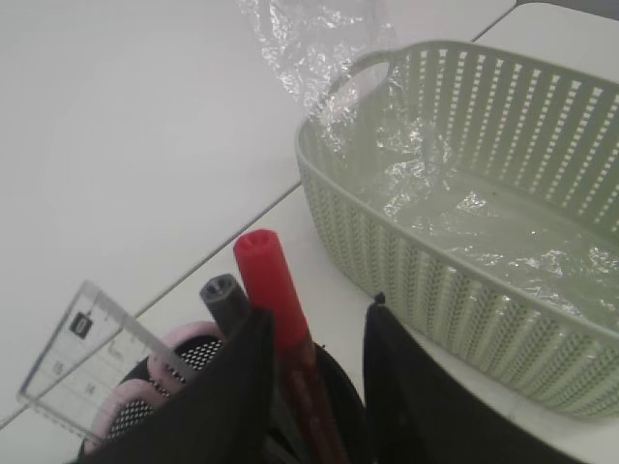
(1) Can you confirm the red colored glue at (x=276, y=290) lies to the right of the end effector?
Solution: No
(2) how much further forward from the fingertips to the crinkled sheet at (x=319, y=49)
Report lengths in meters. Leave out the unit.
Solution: 0.165
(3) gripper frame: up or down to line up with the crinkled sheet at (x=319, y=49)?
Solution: up
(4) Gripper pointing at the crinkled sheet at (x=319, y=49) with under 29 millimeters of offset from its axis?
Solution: No
